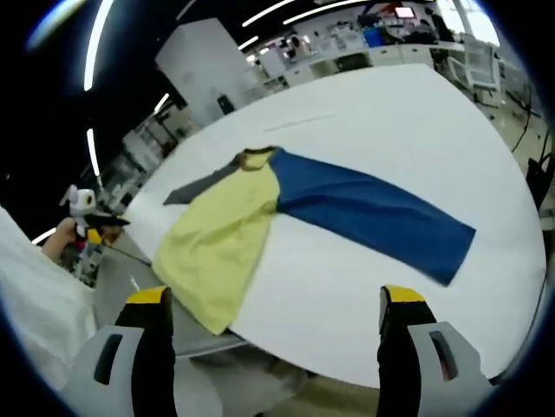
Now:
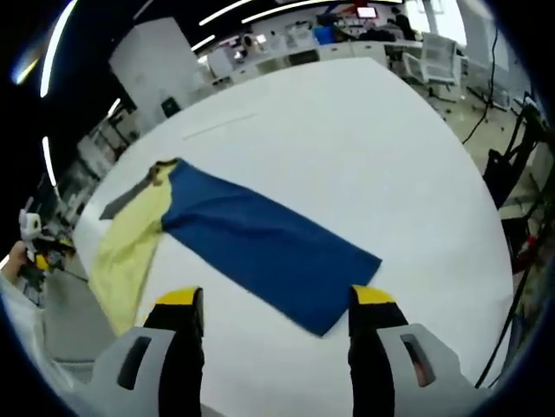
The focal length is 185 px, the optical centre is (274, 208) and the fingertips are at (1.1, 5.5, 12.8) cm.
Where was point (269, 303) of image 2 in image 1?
[408, 265]
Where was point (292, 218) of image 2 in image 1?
[413, 200]
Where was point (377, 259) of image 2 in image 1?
[472, 230]
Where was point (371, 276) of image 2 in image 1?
[469, 243]
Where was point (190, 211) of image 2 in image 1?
[312, 193]
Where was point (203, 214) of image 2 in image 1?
[334, 195]
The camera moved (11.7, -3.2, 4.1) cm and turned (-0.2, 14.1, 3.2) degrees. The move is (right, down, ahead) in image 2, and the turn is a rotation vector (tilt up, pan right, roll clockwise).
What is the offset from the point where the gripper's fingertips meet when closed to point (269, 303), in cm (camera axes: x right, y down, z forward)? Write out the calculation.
In image 1: (408, 265)
Lens distortion: too large to triangulate
Depth by eye ≈ 15.5 cm
Right of the camera ≈ -0.5 cm
Down from the camera ≈ 8.8 cm
From the fingertips = (right, down, depth) - fingertips = (-0.5, 8.8, 15.5) - (1.1, 5.5, 12.8) = (-1.6, 3.3, 2.7) cm
Between the fingers? no
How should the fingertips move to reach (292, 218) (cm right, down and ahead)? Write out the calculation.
In image 1: (413, 200)
Lens distortion: too large to triangulate
Depth by eye ≈ 20.3 cm
Right of the camera = (x - centre x) × depth / focal length = (292 - 274) × 20.3 / 185 = 2.0 cm
Down from the camera = (y - centre y) × depth / focal length = (218 - 208) × 20.3 / 185 = 1.1 cm
From the fingertips = (right, down, depth) - fingertips = (2.0, 1.1, 20.3) - (1.1, 5.5, 12.8) = (0.9, -4.4, 7.5) cm
Between the fingers? no
